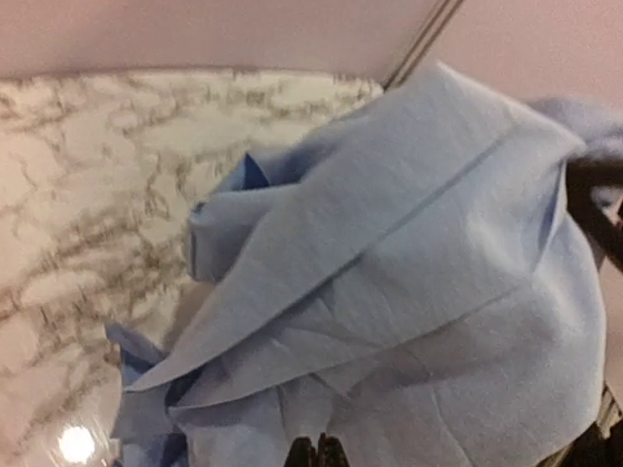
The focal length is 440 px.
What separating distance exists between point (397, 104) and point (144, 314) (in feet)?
1.030

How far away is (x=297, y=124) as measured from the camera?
645 millimetres

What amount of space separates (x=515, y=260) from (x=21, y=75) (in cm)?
57.6

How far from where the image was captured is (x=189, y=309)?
1.303ft

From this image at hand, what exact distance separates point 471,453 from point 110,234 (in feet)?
1.216

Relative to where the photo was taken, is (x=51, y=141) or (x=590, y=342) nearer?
(x=590, y=342)

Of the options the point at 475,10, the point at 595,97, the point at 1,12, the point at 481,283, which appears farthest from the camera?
the point at 475,10

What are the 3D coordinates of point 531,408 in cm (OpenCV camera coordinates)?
(8.1, 6.4, 14.0)

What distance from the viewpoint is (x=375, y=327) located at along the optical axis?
14.9 cm

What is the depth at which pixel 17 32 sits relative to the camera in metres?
0.401

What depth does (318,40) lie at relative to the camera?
697 millimetres

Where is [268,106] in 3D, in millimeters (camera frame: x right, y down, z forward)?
(-65, -190, 641)

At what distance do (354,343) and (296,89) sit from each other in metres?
0.616

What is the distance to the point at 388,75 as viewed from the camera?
884 millimetres

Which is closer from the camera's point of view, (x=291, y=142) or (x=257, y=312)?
(x=257, y=312)

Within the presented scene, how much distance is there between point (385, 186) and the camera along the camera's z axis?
5.64 inches

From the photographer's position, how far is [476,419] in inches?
5.86

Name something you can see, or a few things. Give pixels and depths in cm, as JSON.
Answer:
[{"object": "shirt", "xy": [422, 287], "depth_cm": 14.1}]
